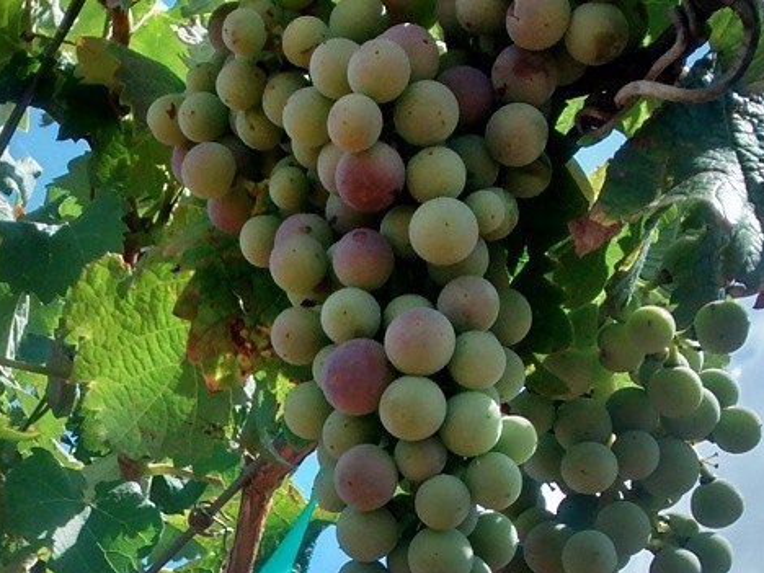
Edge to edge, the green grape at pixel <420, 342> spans 0.5 inches.
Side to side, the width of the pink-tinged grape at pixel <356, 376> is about 0.6 inches.
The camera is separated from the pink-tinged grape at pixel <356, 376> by 15.7 inches.
